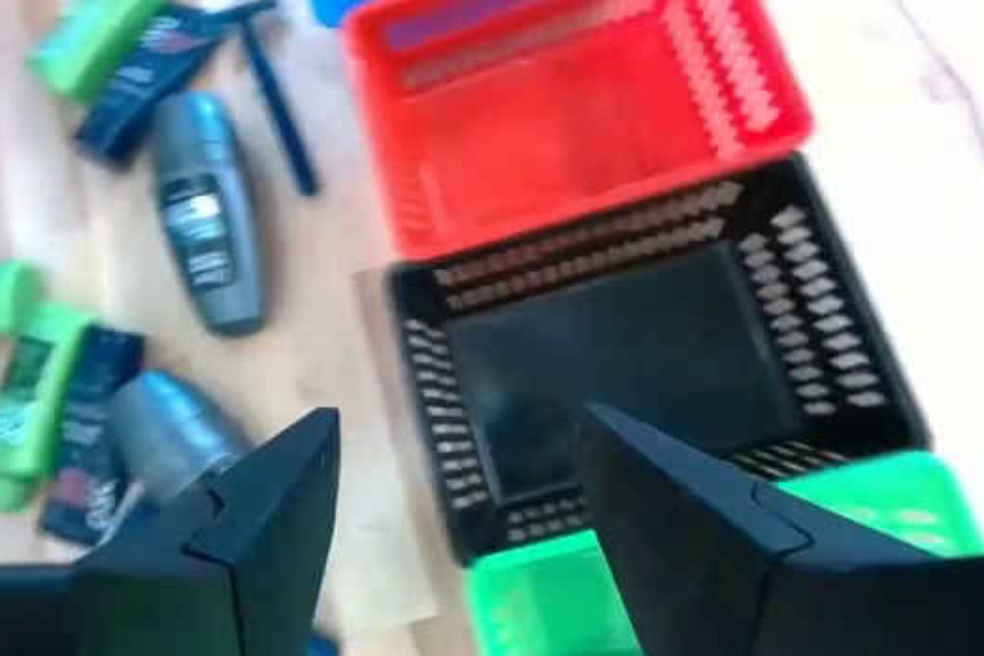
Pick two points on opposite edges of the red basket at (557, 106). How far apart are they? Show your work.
Physical span ≈ 14.3 cm
Edges: (372, 137), (776, 34)
Apparent span = √((776 − 372)² + (137 − 34)²) = 417 px
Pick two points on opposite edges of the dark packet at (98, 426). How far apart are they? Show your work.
Physical span ≈ 9.9 cm
Edges: (75, 541), (118, 333)
Apparent span = √((118 − 75)² + (541 − 333)²) = 212 px
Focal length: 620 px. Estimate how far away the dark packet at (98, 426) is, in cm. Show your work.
Distance = focal length × physical span ÷ apparent span = 620 × 9.9 ÷ 212 = 29.0 cm
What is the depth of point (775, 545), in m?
0.061
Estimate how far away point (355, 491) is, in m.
0.274
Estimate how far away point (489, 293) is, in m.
0.263
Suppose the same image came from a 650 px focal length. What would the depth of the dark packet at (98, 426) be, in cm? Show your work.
Distance = focal length × physical span ÷ apparent span = 650 × 9.9 ÷ 212 = 30.4 cm
